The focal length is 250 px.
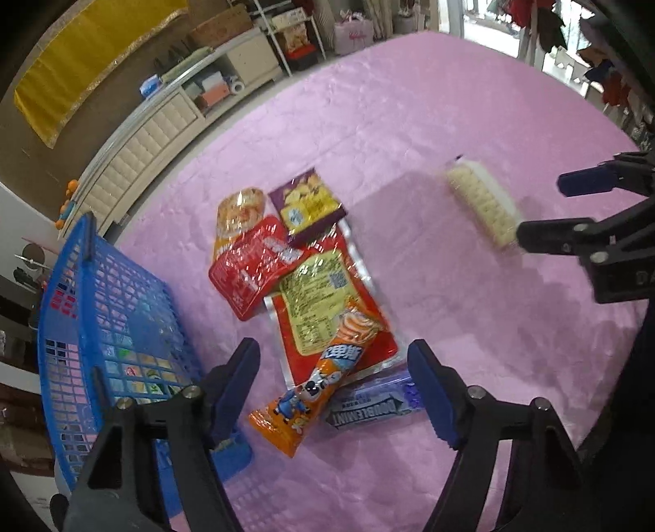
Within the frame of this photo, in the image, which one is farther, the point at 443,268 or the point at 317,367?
the point at 443,268

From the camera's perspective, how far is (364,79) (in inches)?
11.08

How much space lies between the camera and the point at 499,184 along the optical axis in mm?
171

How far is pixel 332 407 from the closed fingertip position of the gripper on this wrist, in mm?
46

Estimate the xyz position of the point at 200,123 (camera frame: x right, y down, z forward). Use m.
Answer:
(-0.748, -0.868, 1.085)

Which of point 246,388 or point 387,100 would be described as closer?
point 246,388

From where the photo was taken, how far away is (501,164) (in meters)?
0.182

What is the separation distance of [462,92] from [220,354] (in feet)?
1.343

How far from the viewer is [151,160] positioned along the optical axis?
1.020 metres

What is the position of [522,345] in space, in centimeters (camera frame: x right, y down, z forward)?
(13.4, 4.9, 13.3)

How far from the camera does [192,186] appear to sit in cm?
28.1

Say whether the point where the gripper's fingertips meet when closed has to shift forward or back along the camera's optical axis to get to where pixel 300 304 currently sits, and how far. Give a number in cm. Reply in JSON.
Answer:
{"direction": "forward", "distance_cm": 4.7}

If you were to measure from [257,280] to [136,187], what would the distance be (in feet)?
4.748

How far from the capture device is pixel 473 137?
0.657ft

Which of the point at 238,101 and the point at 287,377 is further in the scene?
the point at 238,101

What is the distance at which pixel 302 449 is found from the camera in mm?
148

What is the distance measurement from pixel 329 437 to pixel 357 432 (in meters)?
0.020

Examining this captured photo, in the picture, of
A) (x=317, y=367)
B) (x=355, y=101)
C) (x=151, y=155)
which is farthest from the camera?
(x=151, y=155)

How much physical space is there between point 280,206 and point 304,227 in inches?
1.44

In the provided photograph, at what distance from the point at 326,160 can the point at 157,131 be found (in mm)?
1345

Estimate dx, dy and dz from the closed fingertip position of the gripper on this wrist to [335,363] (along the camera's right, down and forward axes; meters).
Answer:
(0.002, 0.014, 0.003)

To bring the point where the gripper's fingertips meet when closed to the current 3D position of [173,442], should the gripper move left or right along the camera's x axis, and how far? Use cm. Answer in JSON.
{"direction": "left", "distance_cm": 4.2}

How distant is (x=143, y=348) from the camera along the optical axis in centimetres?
13.1

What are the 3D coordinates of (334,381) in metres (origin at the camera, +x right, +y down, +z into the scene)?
(0.001, 0.059, 0.132)

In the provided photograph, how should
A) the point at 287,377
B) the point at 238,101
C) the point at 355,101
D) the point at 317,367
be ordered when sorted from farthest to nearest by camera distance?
the point at 238,101, the point at 355,101, the point at 287,377, the point at 317,367

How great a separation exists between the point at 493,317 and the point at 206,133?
156.3 cm

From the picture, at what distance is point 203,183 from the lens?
0.904 feet
